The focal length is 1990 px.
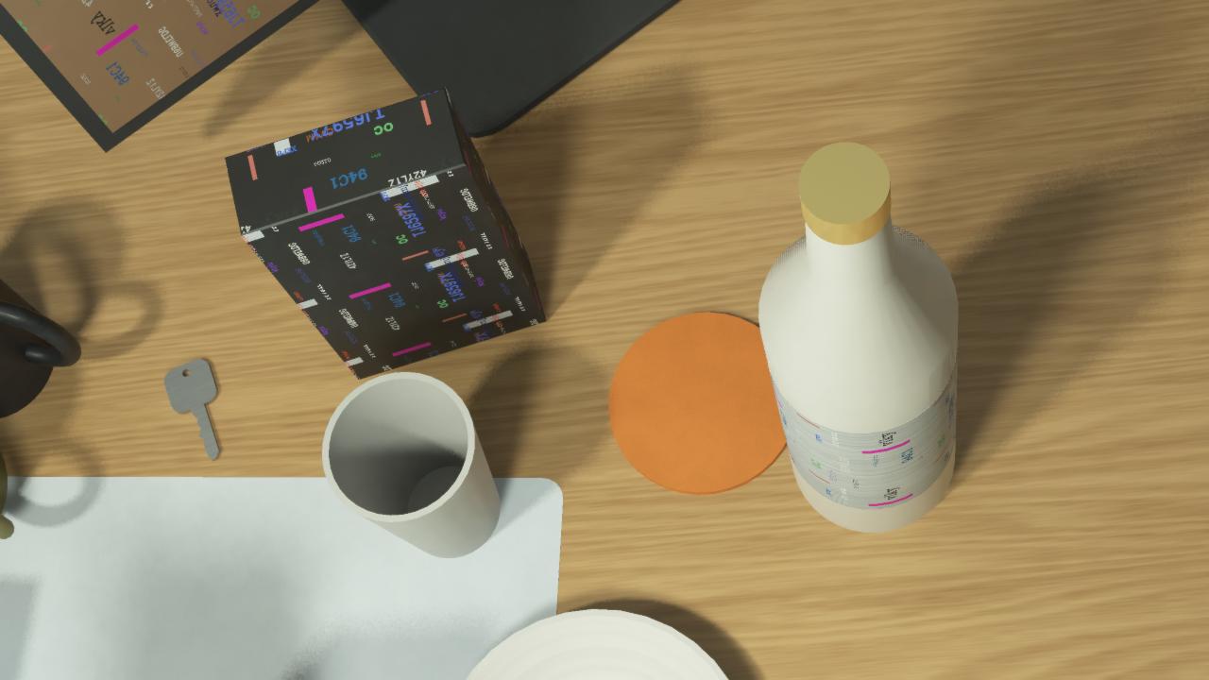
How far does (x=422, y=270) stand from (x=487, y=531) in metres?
0.131

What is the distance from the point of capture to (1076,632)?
2.914 feet

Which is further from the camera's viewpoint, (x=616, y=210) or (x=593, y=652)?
(x=616, y=210)

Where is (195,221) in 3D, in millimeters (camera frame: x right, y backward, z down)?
(-213, -1033, -62)

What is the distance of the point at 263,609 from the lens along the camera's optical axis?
0.952 meters

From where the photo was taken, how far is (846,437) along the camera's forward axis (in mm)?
788

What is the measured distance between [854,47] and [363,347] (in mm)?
292

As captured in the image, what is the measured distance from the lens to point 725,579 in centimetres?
92.2

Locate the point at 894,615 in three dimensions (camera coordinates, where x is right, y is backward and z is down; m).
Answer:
(0.132, -0.904, 0.125)

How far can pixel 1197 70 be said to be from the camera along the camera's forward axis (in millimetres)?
975

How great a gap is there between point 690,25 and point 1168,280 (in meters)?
0.275

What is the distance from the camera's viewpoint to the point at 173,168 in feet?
3.433

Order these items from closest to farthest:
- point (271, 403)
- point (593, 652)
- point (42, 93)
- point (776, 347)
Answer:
point (776, 347) < point (593, 652) < point (271, 403) < point (42, 93)

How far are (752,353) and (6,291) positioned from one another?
366 millimetres

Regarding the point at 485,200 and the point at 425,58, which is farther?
the point at 425,58

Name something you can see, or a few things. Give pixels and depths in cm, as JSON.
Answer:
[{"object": "cup", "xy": [413, 464], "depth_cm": 94.4}, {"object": "bottle", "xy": [862, 349], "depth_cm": 72.6}]

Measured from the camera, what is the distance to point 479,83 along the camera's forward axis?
102.4 cm

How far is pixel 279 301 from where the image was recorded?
3.311 ft
